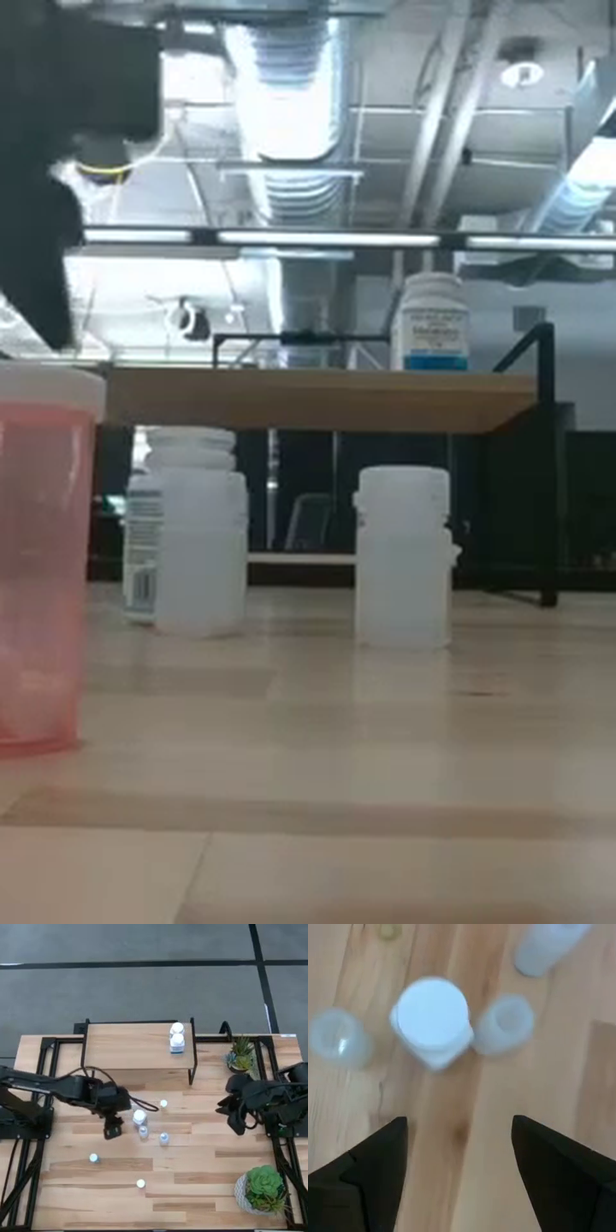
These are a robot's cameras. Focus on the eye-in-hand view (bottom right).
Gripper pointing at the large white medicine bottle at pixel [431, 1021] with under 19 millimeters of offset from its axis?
No
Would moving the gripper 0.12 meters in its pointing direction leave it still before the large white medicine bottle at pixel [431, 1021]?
No
